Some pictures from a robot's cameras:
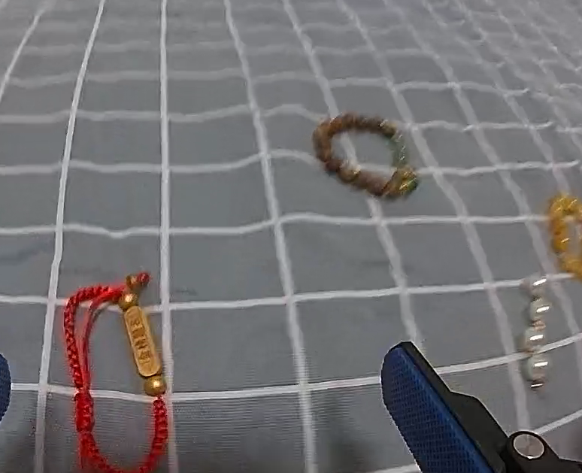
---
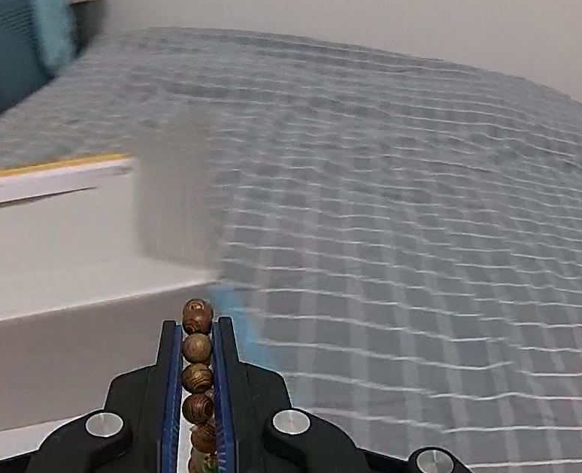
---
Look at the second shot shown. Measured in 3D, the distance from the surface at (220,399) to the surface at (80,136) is 0.748 metres.
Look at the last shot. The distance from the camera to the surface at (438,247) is 0.604 metres.
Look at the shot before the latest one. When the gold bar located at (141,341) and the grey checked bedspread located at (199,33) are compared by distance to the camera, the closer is the gold bar.
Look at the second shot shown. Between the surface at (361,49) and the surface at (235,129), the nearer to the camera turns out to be the surface at (235,129).
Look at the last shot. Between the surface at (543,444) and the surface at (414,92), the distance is 0.832 metres.
